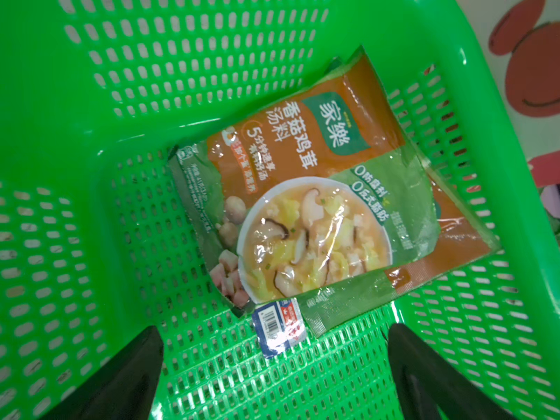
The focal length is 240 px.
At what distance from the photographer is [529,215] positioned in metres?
0.127

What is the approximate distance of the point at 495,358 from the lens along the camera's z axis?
15.6 centimetres

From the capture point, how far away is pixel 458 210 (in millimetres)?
144

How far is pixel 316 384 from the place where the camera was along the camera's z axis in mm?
179

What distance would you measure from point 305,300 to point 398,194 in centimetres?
9.5

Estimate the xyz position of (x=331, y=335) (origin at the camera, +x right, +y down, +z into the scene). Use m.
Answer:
(0.040, 0.090, 0.185)

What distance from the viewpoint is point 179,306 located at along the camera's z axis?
6.16 inches

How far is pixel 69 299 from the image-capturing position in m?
0.116

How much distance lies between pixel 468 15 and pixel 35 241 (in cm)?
27.5

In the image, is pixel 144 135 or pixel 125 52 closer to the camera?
pixel 125 52

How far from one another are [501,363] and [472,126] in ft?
0.459

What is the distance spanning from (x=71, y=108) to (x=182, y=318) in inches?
5.16

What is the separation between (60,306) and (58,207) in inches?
1.92

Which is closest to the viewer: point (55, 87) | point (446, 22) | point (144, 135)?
point (55, 87)

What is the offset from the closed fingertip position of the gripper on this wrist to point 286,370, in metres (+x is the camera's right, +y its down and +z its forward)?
(0.006, 0.060, 0.076)

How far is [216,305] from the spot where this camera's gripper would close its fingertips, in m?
0.081

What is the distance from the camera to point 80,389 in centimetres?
6.4

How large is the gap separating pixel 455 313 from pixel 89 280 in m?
0.237

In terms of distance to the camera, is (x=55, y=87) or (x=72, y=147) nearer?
(x=55, y=87)

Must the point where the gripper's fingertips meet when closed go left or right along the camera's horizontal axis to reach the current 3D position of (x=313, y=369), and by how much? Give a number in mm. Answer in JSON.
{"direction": "right", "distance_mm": 26}

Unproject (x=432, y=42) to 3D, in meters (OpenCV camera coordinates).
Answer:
(0.088, -0.091, 0.135)

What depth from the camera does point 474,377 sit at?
17.0cm

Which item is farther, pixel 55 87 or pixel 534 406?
pixel 534 406

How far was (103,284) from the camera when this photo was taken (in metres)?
0.140

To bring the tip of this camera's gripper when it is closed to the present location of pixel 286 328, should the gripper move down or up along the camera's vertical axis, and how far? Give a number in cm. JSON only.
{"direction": "down", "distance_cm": 3.2}

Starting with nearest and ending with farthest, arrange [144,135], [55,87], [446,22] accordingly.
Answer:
[55,87] < [446,22] < [144,135]

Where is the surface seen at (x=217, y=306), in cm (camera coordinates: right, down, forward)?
(-4.3, 6.2, 16.3)
